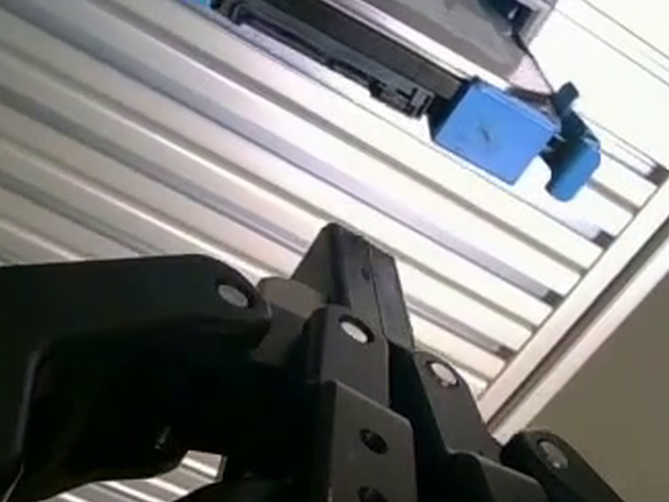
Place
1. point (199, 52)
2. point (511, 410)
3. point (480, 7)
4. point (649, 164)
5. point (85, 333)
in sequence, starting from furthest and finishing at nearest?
point (511, 410) > point (649, 164) > point (199, 52) > point (480, 7) > point (85, 333)

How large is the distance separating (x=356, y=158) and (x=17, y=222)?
16.9cm

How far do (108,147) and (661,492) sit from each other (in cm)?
135.8

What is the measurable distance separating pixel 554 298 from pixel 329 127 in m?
0.151

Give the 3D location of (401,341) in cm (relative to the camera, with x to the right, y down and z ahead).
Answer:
(1.0, 1.4, 12.7)

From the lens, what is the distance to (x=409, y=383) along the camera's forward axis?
0.389 feet

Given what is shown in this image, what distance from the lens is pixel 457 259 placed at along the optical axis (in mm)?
412

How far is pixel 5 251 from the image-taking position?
16.07 inches

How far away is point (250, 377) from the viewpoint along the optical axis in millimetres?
109

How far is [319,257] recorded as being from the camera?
15.1 centimetres

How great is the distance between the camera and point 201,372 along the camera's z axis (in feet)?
0.342

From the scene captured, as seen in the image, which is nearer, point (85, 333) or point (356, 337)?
point (85, 333)

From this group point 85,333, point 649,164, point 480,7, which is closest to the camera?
point 85,333

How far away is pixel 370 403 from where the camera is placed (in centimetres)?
9.8

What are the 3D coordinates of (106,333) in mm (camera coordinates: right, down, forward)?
(-26, 9, 90)

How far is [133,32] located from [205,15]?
0.106 feet

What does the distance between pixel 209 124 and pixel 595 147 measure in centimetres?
20.9

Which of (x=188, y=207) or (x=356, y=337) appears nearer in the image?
(x=356, y=337)

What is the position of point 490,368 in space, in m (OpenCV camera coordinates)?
(0.085, 0.065, 0.445)

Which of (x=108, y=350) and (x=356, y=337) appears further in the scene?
(x=356, y=337)

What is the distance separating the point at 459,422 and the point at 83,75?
0.302 meters

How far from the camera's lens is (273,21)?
0.670 ft

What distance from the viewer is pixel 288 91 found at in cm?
37.0
